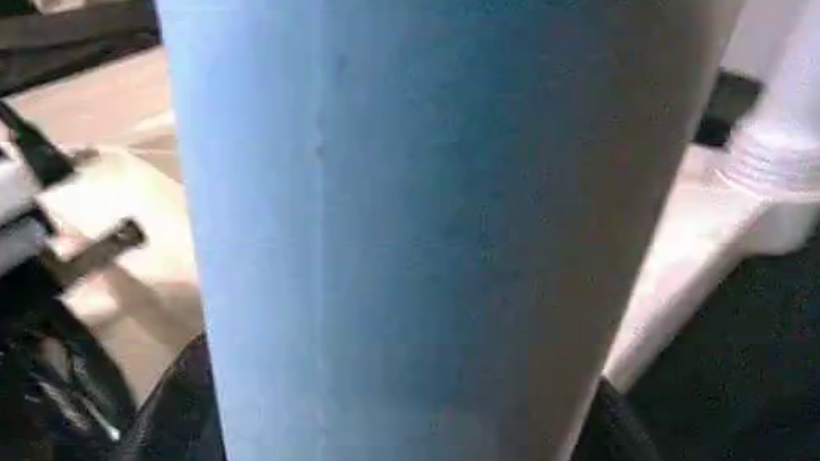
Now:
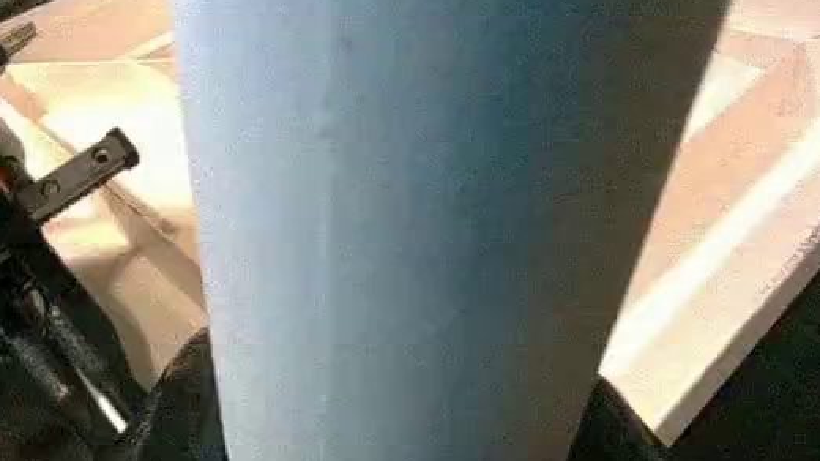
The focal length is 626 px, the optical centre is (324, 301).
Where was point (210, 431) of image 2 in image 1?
on the gripper
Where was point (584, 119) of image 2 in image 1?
on the gripper
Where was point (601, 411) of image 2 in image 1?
on the gripper
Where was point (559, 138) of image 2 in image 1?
on the gripper
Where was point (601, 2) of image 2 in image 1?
on the gripper
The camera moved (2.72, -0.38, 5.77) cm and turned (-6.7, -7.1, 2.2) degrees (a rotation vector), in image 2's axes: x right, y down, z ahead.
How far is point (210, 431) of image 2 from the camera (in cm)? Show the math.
Same point in image 1: it moves with the camera, so can't triangulate
Estimated depth ≈ 7.2 cm
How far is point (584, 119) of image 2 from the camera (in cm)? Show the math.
Same point in image 1: it moves with the camera, so can't triangulate
Estimated depth ≈ 4.2 cm
